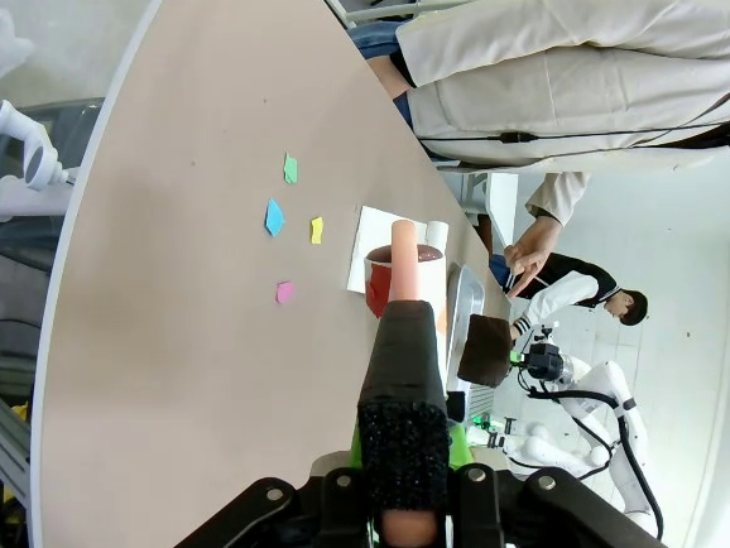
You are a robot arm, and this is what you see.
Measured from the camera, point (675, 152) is 0.705 metres away.
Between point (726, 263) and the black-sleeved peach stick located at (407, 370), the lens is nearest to the black-sleeved peach stick located at (407, 370).
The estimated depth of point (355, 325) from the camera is 0.558 metres.
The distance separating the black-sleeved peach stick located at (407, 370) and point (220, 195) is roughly 0.261 metres.
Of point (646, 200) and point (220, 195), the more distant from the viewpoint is point (646, 200).
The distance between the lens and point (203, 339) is 0.325 metres.
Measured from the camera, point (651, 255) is 3.299 metres away.
